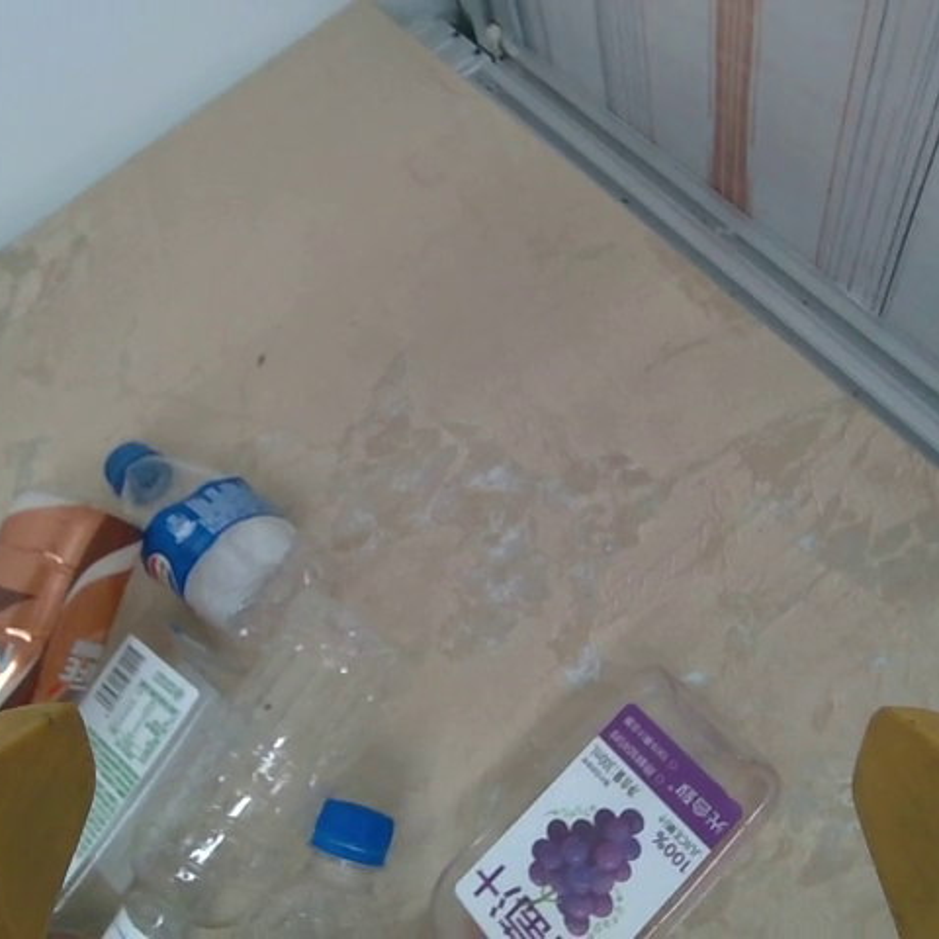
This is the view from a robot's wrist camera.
To drag the blue-capped bottle at <218, 542> toward the centre of the photo, which way should it be pulled, left or right?
(1) left
(2) right
=> 2
After applying np.flipud to the image, which would appear lower, the blue cap at <351, 832> or the blue-capped bottle at <218, 542>?
(1) the blue cap
(2) the blue-capped bottle
=> 2
